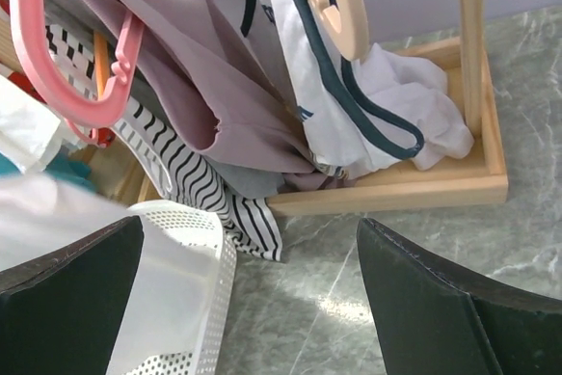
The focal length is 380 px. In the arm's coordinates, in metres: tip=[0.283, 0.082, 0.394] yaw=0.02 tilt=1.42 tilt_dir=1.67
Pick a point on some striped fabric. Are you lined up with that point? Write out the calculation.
Striped fabric: at (181, 174)
Going straight down, the gripper lands at: (410, 338)
Error right in the image ≈ -0.189 m
Error up in the image ≈ 0.164 m
Image right, in the arm's axes = (cos(yaw), sin(yaw)) = (cos(0.02), sin(0.02)) = (1.000, 0.020)
Image up, in the arm's axes = (-sin(yaw), cos(yaw)) = (-0.020, 1.000)
Move = error right * image right + error up * image up = -0.189 * (1.000, 0.020) + 0.164 * (-0.020, 1.000) = (-0.192, 0.160) m
New position = tip + move = (0.283, 0.082) + (-0.192, 0.160) = (0.091, 0.242) m
Distance to move = sqrt((-0.192)^2 + 0.160^2) = 0.250 m
Lined up (within 0.02 m)? 0.250 >= 0.02, so no
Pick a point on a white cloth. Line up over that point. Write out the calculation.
White cloth: at (406, 86)
Going straight down, the gripper lands at: (410, 338)
Error right in the image ≈ 0.063 m
Error up in the image ≈ 0.310 m
Image right, in the arm's axes = (cos(yaw), sin(yaw)) = (cos(0.02), sin(0.02)) = (1.000, 0.020)
Image up, in the arm's axes = (-sin(yaw), cos(yaw)) = (-0.020, 1.000)
Move = error right * image right + error up * image up = 0.063 * (1.000, 0.020) + 0.310 * (-0.020, 1.000) = (0.057, 0.311) m
New position = tip + move = (0.283, 0.082) + (0.057, 0.311) = (0.340, 0.393) m
Distance to move = sqrt(0.057^2 + 0.311^2) = 0.316 m
Already lined up (within 0.02 m)? 0.316 >= 0.02, so no
